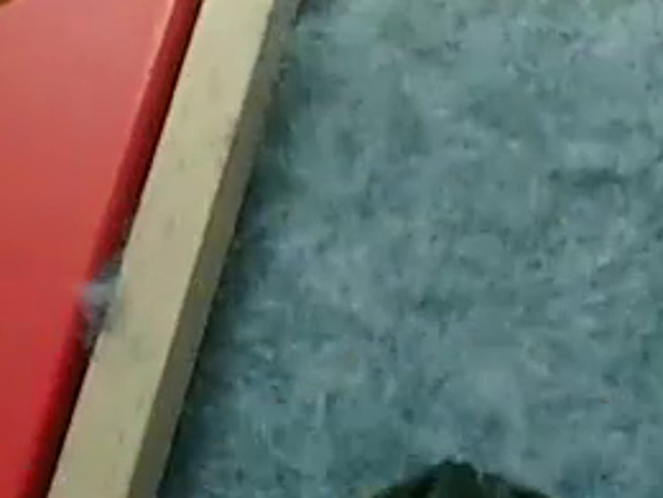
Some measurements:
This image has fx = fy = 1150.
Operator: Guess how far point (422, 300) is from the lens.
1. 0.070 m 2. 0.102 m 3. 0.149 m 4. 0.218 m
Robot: 3. 0.149 m
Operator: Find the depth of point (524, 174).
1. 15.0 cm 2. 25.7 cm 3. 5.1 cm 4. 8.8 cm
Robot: 1. 15.0 cm
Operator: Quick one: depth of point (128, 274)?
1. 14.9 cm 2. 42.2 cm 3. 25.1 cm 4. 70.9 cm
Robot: 1. 14.9 cm
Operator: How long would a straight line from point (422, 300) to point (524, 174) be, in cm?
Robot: 2.1 cm
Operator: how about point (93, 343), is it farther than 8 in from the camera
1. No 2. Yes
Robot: 1. No
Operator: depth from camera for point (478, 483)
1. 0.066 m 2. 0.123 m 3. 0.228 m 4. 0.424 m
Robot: 2. 0.123 m
